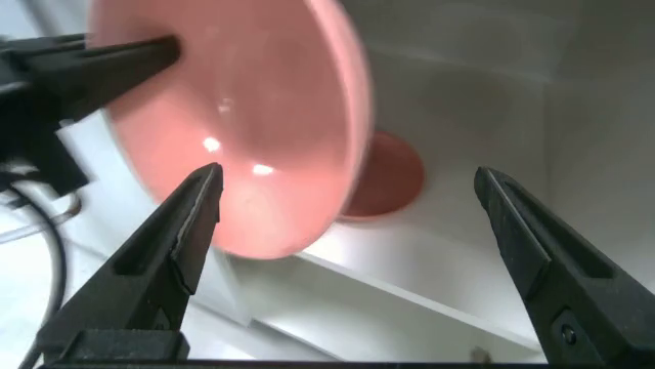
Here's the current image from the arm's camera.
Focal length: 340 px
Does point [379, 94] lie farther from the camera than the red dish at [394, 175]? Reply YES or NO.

YES

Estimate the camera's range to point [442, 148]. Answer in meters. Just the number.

0.473

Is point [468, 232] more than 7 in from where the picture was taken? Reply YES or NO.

YES

